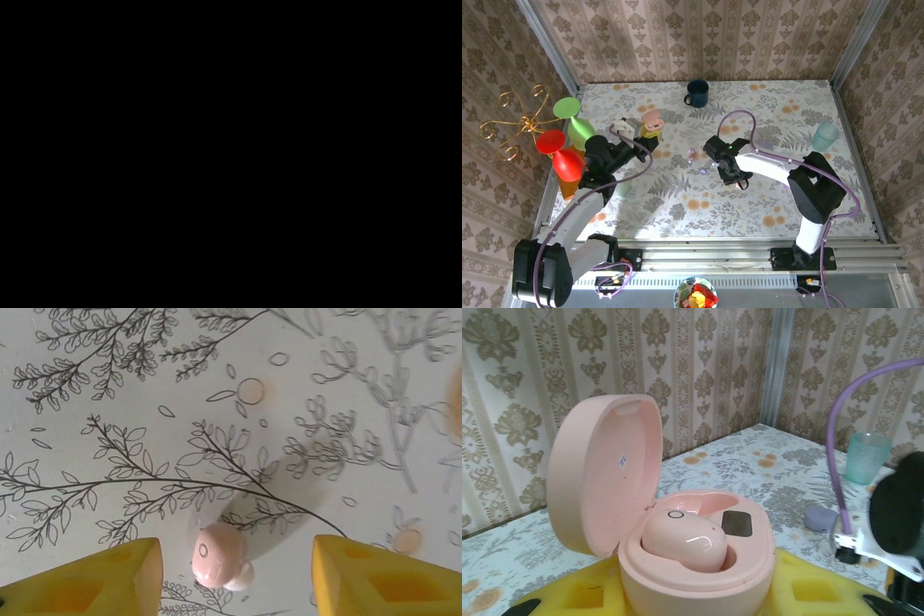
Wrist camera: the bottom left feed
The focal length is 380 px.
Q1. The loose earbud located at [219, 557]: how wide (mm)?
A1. Around 17 mm across.

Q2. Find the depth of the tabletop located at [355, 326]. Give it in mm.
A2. Depth: 126 mm.

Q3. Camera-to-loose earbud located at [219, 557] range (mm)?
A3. Somewhere near 120 mm.

